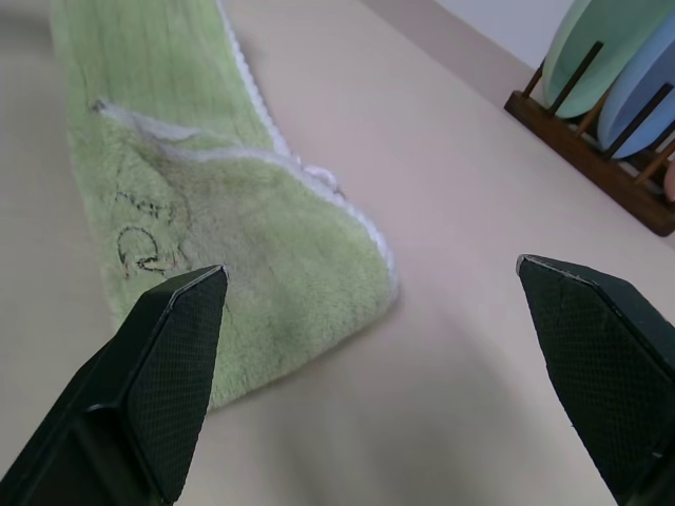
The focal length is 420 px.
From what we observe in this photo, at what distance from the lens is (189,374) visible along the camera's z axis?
0.08 meters

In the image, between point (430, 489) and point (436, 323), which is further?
point (436, 323)

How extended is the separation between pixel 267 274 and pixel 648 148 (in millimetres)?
386

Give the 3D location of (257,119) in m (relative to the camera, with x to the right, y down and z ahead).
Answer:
(-0.048, -0.085, 0.267)

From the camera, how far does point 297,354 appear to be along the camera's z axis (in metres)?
0.17

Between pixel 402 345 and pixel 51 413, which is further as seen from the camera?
pixel 402 345

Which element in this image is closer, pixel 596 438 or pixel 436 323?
pixel 596 438

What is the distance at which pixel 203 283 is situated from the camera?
87 mm

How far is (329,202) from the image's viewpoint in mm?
219

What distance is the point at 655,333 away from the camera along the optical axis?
0.06 metres

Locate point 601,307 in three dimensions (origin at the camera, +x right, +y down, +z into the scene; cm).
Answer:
(4.7, 1.0, 7.1)

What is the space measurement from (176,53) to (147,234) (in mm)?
158

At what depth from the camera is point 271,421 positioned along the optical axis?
15.3cm

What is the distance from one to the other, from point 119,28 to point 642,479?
1.028 feet

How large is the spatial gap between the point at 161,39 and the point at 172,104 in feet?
0.18

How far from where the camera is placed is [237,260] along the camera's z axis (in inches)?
7.14

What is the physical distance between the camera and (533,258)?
0.324ft

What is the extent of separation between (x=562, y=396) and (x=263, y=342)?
4.43 inches

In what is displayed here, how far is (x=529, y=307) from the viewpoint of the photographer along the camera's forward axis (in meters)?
0.10

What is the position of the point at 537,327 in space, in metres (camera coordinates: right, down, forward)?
(0.047, 0.017, 0.096)

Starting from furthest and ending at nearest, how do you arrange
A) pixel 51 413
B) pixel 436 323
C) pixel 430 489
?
pixel 436 323, pixel 430 489, pixel 51 413

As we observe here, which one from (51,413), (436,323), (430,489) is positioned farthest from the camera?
(436,323)

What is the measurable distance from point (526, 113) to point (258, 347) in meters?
0.38
